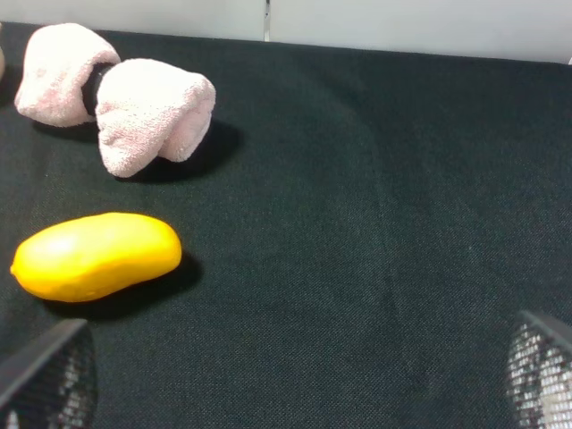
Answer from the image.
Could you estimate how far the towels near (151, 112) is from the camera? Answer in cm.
44.7 cm.
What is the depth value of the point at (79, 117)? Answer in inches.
19.7 in.
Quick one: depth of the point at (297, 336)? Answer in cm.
40.0 cm.
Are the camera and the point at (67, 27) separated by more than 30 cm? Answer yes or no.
Yes.
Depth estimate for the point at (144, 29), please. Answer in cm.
63.6 cm.
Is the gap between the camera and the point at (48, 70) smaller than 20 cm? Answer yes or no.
No.
